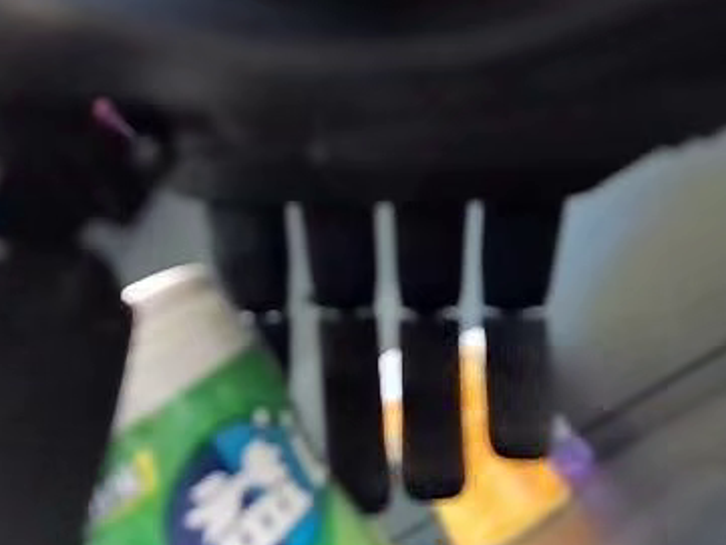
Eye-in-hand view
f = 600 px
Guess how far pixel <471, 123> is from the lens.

I'd estimate 63 mm.

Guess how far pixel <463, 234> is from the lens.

I'd estimate 122 mm.

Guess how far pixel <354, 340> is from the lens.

I'd estimate 124 mm.

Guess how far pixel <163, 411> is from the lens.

I'd estimate 89 mm.

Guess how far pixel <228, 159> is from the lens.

I'd estimate 70 mm.

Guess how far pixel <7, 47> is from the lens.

I'd estimate 55 mm.

